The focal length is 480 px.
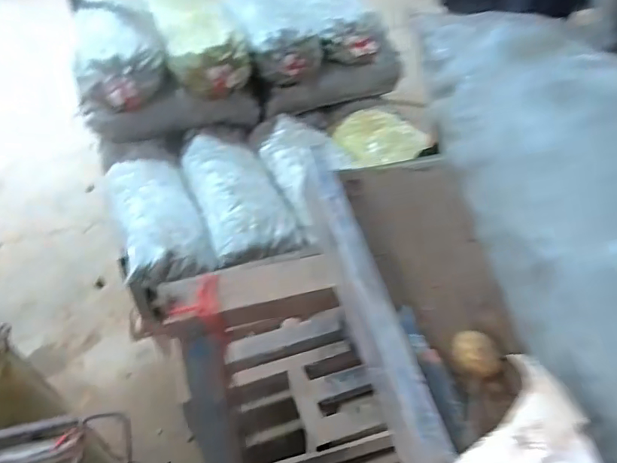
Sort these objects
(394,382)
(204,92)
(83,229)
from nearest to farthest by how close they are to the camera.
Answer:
(394,382)
(204,92)
(83,229)

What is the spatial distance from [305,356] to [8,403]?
24.38 inches

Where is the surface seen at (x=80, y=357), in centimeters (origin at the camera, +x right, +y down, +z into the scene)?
(-73.6, 40.6, 153.1)

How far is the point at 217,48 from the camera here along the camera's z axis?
5.485 ft

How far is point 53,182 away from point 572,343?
2279mm

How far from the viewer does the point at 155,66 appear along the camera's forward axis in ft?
5.408

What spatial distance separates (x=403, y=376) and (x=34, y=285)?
170.8 centimetres

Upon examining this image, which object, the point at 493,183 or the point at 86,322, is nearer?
the point at 493,183

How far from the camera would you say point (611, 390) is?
1.189 ft

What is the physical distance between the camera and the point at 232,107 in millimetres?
1819

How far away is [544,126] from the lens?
0.461 meters

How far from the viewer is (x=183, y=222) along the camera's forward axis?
148.9cm

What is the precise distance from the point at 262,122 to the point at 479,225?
148.2 centimetres

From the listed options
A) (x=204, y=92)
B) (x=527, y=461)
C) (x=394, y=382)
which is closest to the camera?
(x=527, y=461)

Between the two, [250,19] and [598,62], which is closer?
[598,62]

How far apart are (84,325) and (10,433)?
987mm

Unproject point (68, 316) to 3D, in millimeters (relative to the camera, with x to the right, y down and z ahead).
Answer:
(-858, 305, 1696)

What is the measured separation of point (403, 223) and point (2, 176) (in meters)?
2.128

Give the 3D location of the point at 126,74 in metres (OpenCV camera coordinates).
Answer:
(-0.616, -0.532, 1.604)

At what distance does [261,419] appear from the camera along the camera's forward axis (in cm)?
129.4

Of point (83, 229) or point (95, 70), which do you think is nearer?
point (95, 70)

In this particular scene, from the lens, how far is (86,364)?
151.4cm

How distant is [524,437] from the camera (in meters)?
0.233
